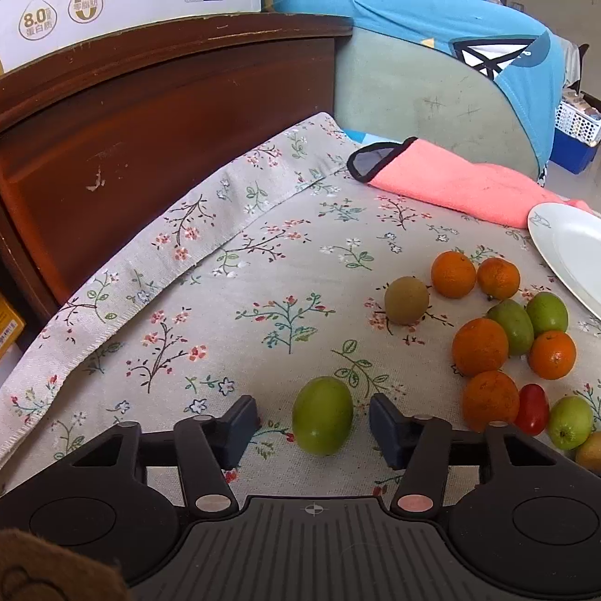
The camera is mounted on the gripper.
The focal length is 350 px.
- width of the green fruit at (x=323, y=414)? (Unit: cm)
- About 2.7 cm.
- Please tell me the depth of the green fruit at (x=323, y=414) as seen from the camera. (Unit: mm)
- It's about 143 mm away.
